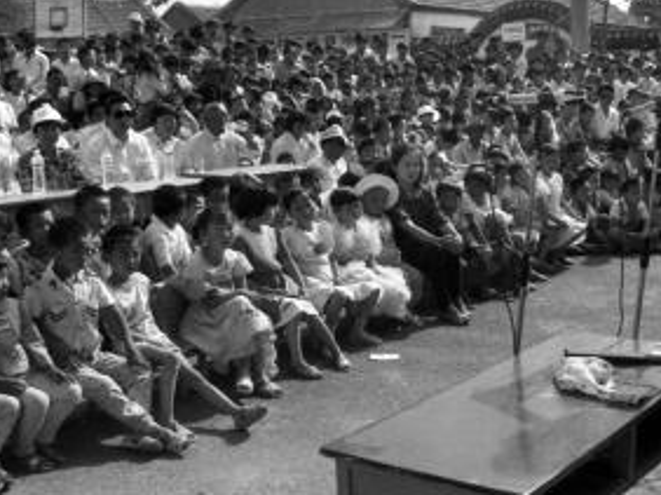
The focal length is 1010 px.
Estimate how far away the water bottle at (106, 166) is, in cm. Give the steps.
Endpoints: (106, 149), (107, 187)
Actual size ≈ 32.2 cm
Size in the image = √((107 − 106)² + (187 − 149)²) = 38 px
Distance = focal length × actual size / size in the image = 1010 × 32.2 / 38 = 855.8 cm
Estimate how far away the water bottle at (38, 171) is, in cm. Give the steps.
Endpoints: (37, 149), (39, 193)
Actual size ≈ 31.5 cm
Size in the image = √((39 − 37)² + (193 − 149)²) = 44 px
Distance = focal length × actual size / size in the image = 1010 × 31.5 / 44 = 723.1 cm
